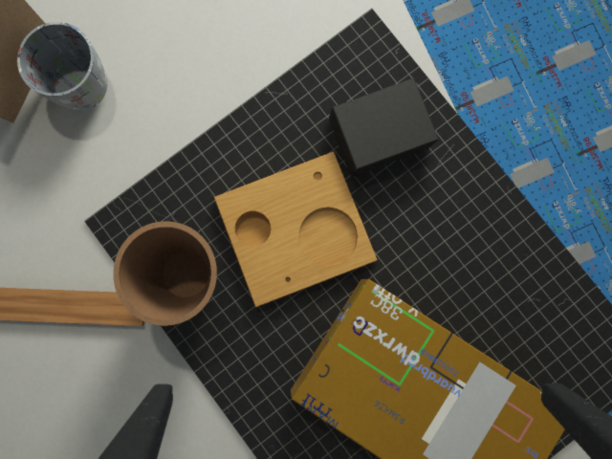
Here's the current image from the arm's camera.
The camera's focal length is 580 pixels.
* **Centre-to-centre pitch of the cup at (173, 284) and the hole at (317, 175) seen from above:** 5 inches
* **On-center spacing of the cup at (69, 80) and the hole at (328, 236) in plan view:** 9 inches
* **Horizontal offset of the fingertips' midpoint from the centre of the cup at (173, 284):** 4 inches
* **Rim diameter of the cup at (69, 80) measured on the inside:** 2 inches
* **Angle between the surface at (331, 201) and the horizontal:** 0°
